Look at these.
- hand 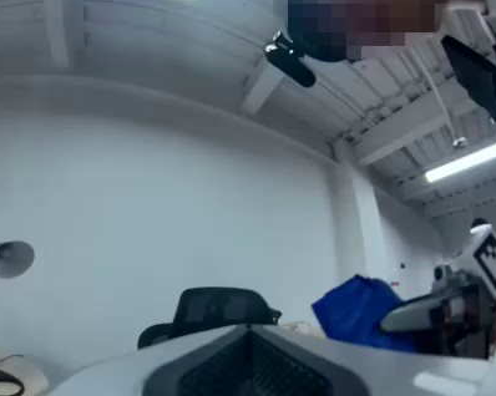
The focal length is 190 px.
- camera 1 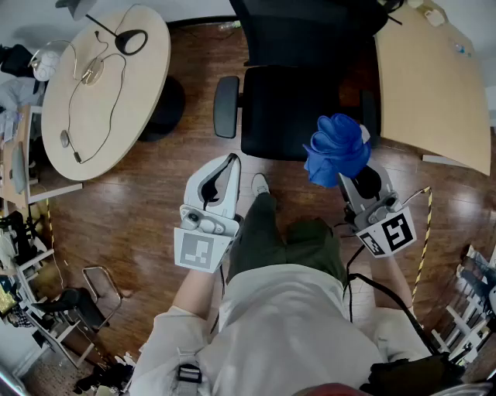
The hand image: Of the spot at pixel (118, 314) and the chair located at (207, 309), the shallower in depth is the chair located at (207, 309).
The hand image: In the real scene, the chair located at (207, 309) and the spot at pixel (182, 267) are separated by 60.6 cm, point to point.
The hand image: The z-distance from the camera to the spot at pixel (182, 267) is 99.2 cm.
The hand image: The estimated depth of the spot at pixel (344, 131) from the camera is 225.4 cm.
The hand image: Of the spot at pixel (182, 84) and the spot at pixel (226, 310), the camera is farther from the spot at pixel (182, 84).
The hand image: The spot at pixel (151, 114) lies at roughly 120.6 cm from the camera.
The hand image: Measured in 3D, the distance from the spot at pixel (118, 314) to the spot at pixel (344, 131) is 282.7 cm.
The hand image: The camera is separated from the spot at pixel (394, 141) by 180.9 cm.
